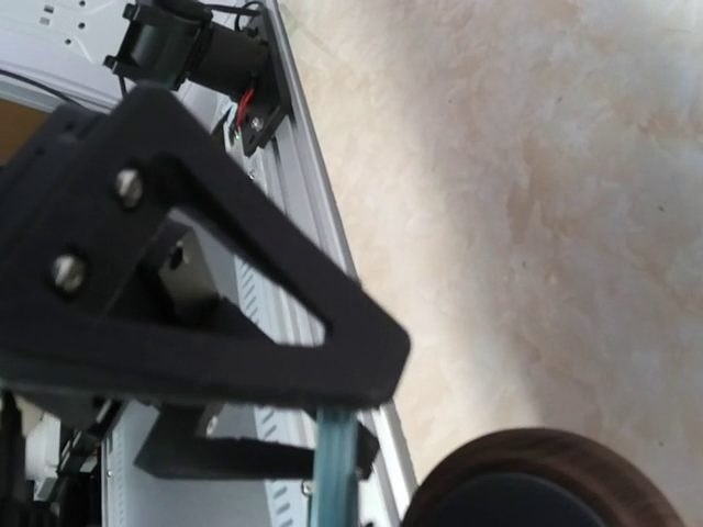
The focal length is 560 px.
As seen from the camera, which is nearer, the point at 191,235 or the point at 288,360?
the point at 288,360

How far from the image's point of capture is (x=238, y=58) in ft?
1.646

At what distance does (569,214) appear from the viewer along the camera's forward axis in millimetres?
222

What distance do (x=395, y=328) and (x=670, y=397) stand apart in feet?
0.413

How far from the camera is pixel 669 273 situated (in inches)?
7.15

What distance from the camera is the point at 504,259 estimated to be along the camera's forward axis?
24.6 cm

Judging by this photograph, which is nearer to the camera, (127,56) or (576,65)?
(576,65)

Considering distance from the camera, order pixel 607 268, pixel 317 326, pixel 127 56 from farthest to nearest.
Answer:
1. pixel 127 56
2. pixel 317 326
3. pixel 607 268

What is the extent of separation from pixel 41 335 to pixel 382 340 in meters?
0.060

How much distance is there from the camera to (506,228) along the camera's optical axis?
24.8 centimetres

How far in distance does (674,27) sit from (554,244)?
0.333 ft

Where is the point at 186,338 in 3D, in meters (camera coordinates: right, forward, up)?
(-0.028, 0.094, -0.013)

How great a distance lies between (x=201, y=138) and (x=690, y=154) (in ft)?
0.562

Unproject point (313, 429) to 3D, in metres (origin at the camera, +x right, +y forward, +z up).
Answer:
(-0.020, 0.331, -0.100)

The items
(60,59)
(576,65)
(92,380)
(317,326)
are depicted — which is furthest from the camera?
(60,59)

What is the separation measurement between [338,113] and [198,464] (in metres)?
0.285

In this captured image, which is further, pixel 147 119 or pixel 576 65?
pixel 576 65

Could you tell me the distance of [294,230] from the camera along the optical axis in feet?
0.355

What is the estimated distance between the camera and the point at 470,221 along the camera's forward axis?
0.880 ft

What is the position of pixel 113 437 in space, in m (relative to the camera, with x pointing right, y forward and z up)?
(-0.311, 0.700, -0.232)

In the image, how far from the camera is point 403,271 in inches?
11.89

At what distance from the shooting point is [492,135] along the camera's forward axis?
0.268m
